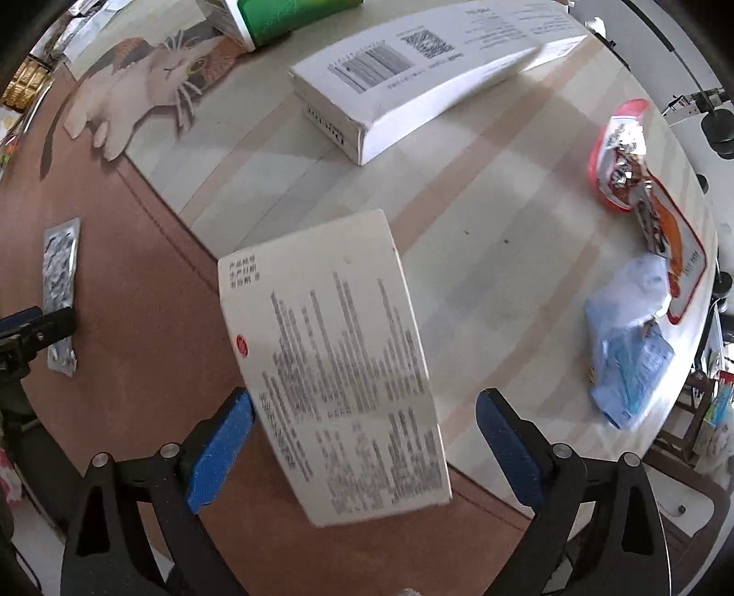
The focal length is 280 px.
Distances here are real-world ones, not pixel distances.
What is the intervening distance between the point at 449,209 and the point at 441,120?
0.200ft

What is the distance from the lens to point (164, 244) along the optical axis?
0.474 feet

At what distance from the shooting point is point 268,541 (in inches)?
6.34

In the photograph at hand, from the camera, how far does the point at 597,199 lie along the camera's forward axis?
14.7 cm

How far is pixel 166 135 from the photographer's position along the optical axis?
5.63 inches

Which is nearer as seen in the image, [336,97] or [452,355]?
[336,97]

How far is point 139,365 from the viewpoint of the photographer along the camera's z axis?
0.150m

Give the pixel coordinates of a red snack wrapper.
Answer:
(642, 184)

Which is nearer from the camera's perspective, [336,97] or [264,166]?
[336,97]

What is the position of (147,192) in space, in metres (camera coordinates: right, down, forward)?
(-0.150, -0.081, 0.140)

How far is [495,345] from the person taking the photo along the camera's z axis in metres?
0.154

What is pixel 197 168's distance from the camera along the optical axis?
5.58 inches

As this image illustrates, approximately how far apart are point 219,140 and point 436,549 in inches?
13.31

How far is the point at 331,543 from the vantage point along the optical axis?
6.34 inches

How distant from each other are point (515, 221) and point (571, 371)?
0.360 feet

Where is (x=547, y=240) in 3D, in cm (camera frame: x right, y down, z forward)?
(11.5, -4.4, 15.0)

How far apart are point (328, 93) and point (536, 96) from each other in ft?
0.567

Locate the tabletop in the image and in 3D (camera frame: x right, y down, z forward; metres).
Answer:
[505,220], at (0.082, -0.052, 0.148)

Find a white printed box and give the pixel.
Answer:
(335, 367)
